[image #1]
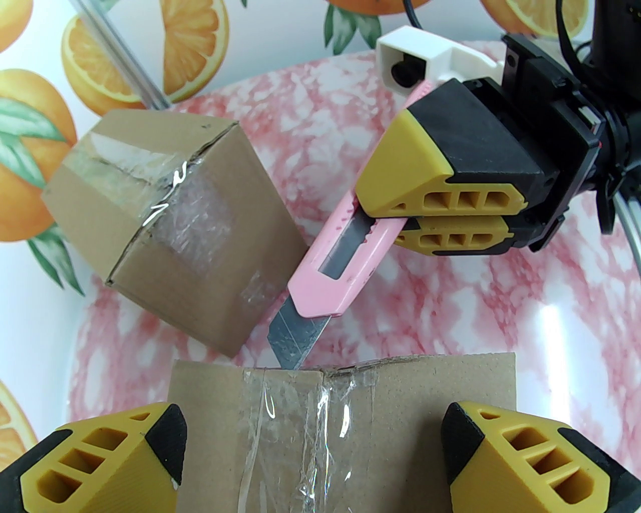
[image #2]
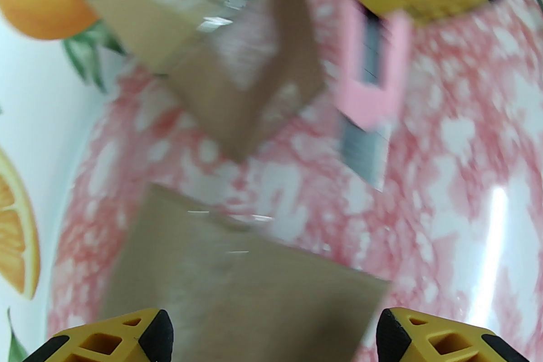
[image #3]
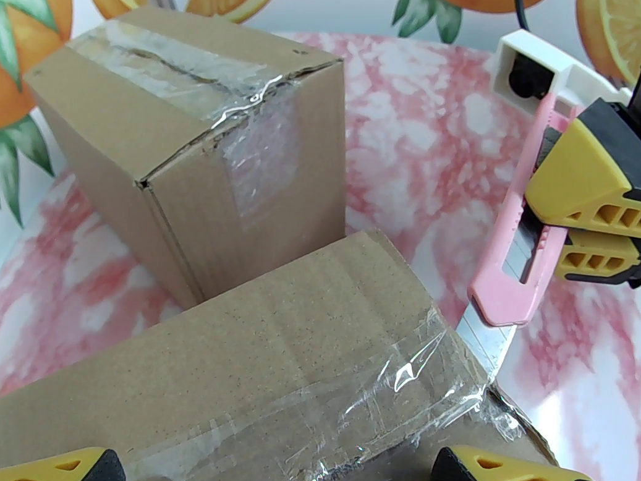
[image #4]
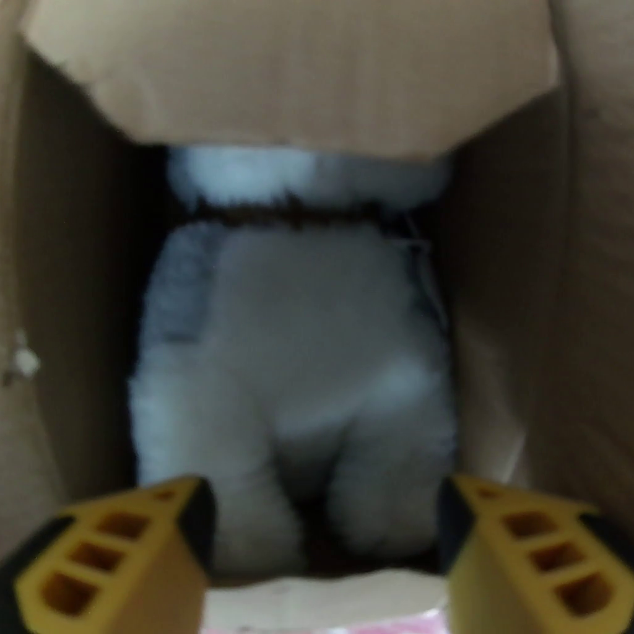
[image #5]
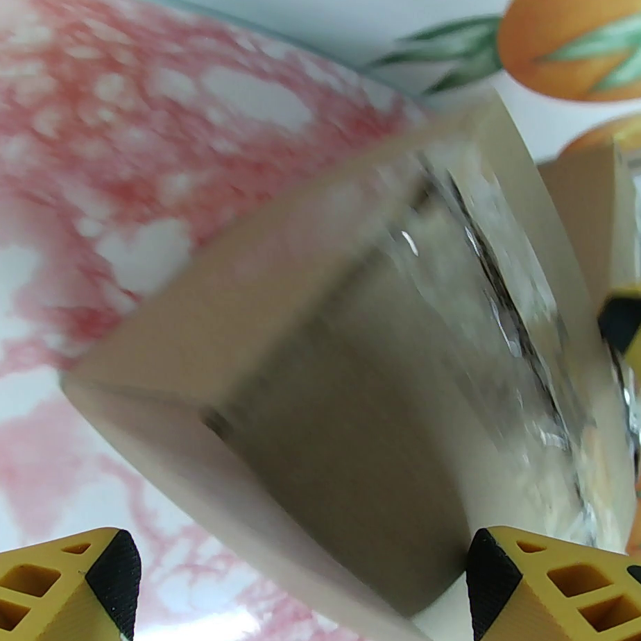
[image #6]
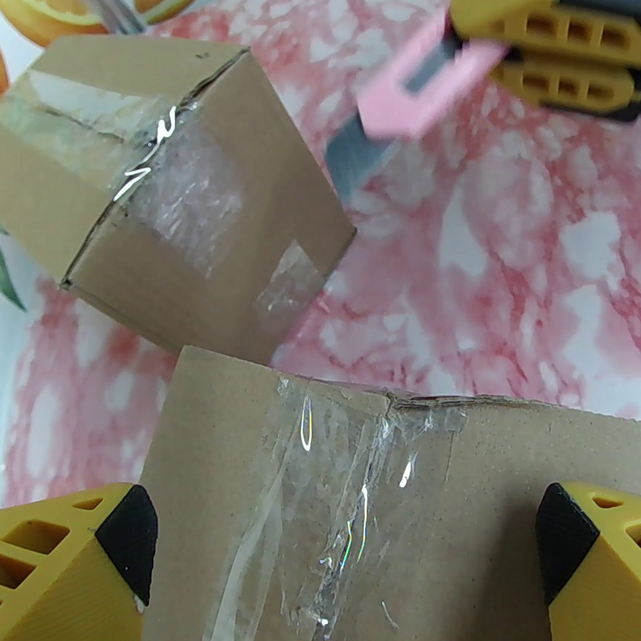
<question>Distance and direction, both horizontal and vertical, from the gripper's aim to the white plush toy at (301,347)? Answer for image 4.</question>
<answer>left by 0.010 m and up by 0.015 m</answer>
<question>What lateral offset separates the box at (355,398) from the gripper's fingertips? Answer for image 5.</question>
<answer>right by 0.015 m</answer>
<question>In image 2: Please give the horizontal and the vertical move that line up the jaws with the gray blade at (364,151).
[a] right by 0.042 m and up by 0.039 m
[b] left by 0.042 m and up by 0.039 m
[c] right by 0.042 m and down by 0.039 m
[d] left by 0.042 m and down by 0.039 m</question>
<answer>a</answer>
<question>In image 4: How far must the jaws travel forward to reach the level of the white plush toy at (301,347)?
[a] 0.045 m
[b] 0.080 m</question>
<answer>a</answer>
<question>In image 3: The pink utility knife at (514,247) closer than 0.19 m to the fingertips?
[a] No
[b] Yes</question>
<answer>b</answer>
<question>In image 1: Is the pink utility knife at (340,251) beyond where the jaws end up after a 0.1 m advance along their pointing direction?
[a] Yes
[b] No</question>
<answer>b</answer>
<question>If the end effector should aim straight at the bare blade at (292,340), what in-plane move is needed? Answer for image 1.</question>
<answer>left by 0.000 m and up by 0.002 m</answer>
